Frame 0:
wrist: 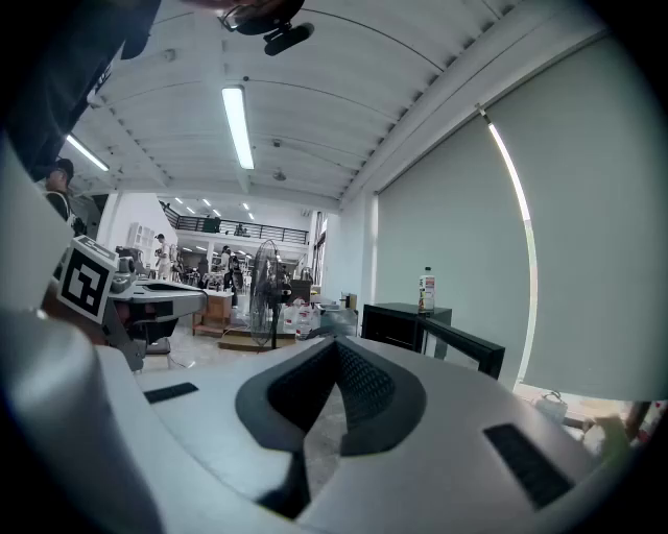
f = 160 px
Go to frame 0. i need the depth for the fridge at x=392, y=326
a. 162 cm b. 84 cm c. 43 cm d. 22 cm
b. 84 cm
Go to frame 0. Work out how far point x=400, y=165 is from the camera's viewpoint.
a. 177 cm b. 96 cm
a. 177 cm
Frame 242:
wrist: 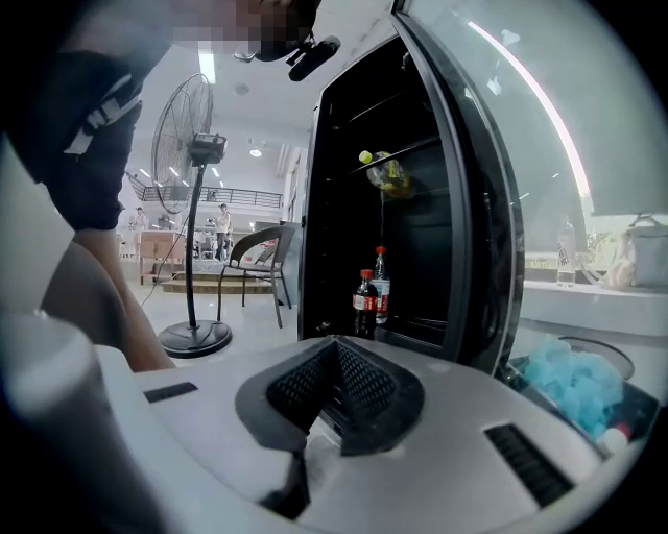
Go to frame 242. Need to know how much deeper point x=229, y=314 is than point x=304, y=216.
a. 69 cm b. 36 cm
a. 69 cm
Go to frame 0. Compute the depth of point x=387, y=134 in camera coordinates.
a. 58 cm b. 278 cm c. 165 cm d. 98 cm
c. 165 cm
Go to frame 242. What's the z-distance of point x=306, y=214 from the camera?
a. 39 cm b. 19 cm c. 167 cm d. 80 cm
a. 39 cm
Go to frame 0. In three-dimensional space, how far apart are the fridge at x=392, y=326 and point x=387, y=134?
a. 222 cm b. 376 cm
a. 222 cm
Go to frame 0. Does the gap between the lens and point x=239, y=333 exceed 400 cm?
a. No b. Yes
a. No
